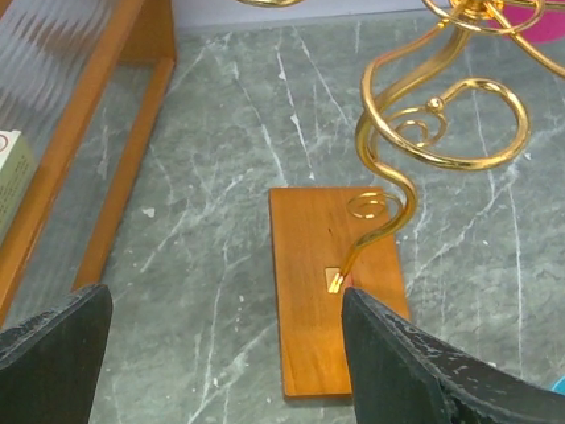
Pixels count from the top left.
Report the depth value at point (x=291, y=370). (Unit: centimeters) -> 44.0 cm.
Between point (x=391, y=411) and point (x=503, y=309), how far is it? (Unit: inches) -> 17.8 in
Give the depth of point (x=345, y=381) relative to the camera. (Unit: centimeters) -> I'd estimate 44.0 cm.
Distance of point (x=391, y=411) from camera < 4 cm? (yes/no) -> No.
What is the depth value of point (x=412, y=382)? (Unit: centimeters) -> The camera is 9.5 cm from point (x=412, y=382).
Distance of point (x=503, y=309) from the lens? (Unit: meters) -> About 0.513 m.
